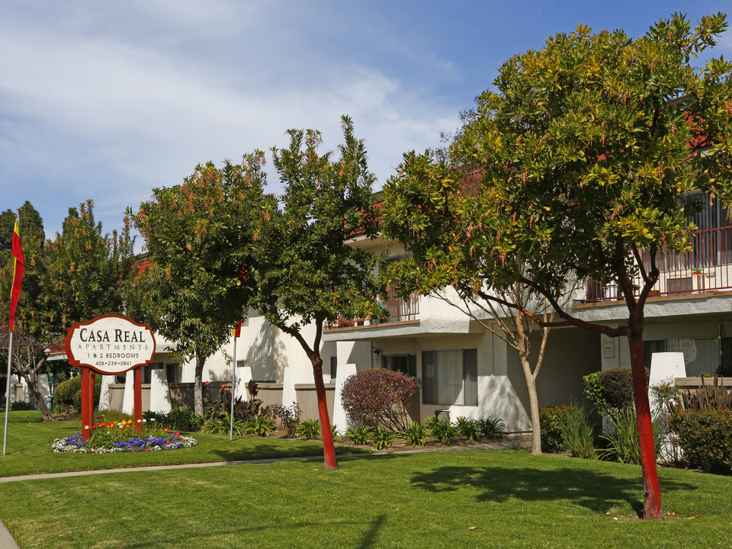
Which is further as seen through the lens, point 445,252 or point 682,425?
point 682,425

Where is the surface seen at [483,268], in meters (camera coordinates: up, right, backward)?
(0.07, 1.35, -8.62)

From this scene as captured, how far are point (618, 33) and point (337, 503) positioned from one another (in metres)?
6.79

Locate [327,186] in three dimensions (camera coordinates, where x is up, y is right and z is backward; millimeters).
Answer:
(1526, -667, -12971)

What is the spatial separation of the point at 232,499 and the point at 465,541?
4.14 m

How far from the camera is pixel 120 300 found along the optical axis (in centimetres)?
2349

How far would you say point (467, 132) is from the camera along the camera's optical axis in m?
9.39

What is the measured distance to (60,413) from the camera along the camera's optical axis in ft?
115

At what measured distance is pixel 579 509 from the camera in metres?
9.16

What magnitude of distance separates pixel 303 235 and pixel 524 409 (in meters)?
10.1

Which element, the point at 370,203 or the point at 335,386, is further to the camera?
the point at 335,386

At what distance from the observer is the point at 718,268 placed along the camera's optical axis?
598 inches

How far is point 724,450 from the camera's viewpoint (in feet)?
40.6

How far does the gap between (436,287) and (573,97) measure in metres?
2.55

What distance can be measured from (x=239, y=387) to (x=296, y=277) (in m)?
14.4

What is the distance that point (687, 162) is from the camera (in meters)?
8.16

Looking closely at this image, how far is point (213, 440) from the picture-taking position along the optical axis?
20513mm

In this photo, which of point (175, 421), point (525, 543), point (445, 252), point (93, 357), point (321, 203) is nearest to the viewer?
point (525, 543)

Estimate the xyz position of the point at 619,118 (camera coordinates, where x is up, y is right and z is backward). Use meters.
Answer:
(1.56, 2.53, -7.48)

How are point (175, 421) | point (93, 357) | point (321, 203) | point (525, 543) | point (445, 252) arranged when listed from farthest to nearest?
point (175, 421) > point (93, 357) > point (321, 203) > point (445, 252) > point (525, 543)

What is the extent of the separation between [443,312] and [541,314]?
102 inches

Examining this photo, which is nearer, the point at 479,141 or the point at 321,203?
the point at 479,141

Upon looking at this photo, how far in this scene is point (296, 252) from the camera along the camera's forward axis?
12.7 meters
